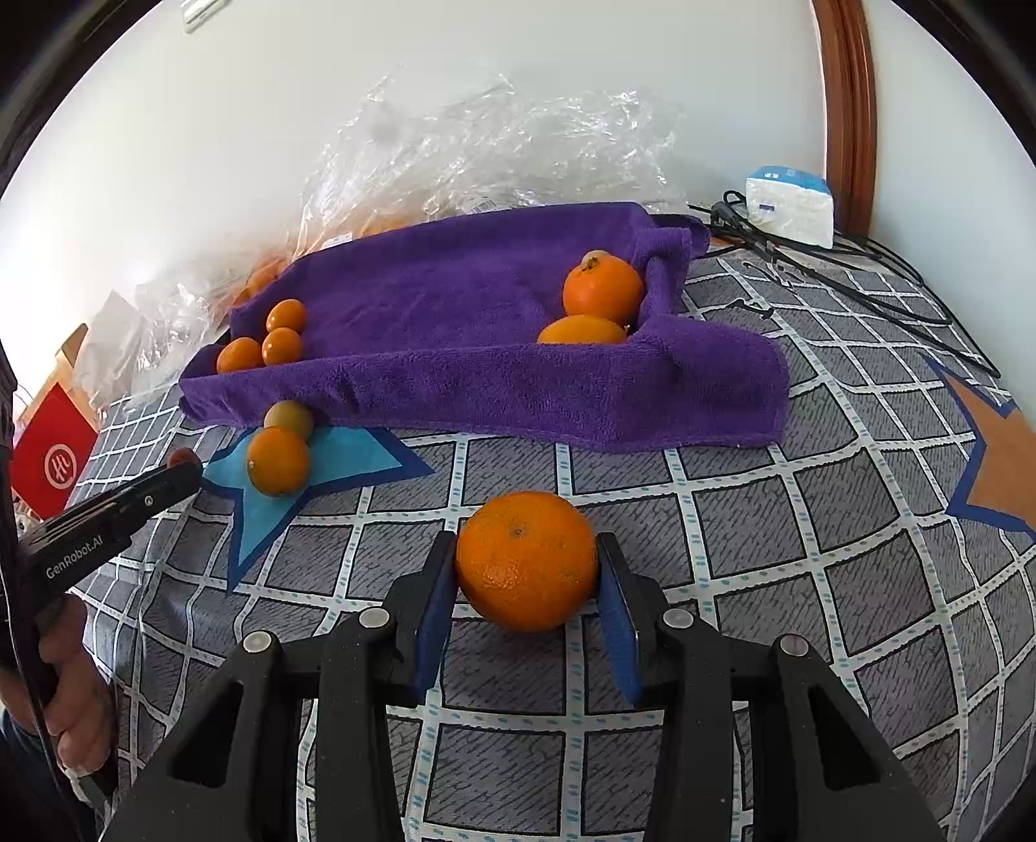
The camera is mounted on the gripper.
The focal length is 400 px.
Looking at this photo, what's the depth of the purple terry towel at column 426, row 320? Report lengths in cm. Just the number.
24.4
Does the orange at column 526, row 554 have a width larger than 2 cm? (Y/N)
Y
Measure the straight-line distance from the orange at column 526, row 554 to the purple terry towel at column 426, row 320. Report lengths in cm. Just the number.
19.2
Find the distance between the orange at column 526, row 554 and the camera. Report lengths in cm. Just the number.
9.8
